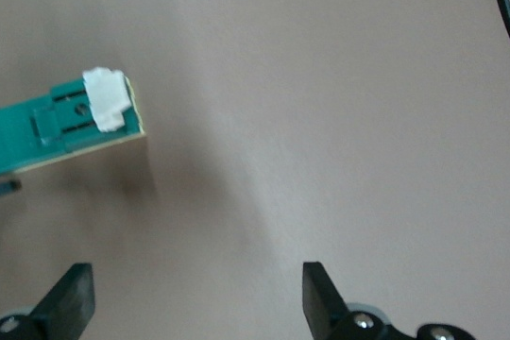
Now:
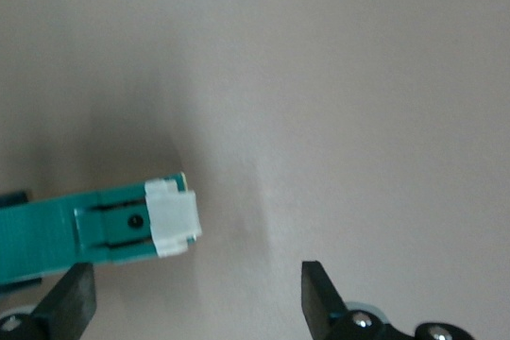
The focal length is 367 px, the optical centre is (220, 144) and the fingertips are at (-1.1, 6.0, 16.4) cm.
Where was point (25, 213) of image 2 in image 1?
out of view
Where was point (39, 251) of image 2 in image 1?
[7, 148]
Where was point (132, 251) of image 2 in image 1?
[80, 134]
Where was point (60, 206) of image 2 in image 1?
[20, 108]
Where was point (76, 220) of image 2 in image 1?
[35, 119]
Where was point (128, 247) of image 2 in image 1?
[77, 131]
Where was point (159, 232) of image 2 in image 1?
[97, 111]
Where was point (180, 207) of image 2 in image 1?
[111, 85]
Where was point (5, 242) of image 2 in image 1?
out of view
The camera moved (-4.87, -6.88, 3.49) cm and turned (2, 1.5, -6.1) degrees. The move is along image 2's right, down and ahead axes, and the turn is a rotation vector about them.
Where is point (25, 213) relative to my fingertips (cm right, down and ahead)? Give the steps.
Same point in image 1: out of view, so can't triangulate
Estimated depth ≈ 21.7 cm
Right of the camera ≈ -11.7 cm
Down from the camera ≈ 4.2 cm
Offset = (right, down, depth) - fingertips = (-11.7, 4.2, 21.7) - (-1.1, 6.0, 16.4) = (-10.6, -1.8, 5.3) cm
Between the fingers? no
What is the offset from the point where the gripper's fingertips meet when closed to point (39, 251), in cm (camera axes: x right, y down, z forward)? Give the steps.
Same point in image 1: (7, 148)
Lens distortion: small
Without the rotation = (7, 148) rotated by (-2, -1.5, 6.1) degrees = (-6, 137)
Shift in y = 137 - 251 = -114 px
Pixels from centre = 137 - 144 = -7 px
Depth = (focal length × move down - pixels from centre × move ahead) / shift = (367 × (-6.88) - (-7) × 3.49) / (-114) = (-2524.96 - (-24.43)) / (-114) = -2500.53 / (-114) = 21.9 cm
Right of the camera ≈ -11.0 cm
Down from the camera ≈ 6.5 cm
Offset = (right, down, depth) - fingertips = (-11.0, 6.5, 21.9) - (-1.1, 6.0, 16.4) = (-9.9, 0.5, 5.5) cm
Between the fingers? no
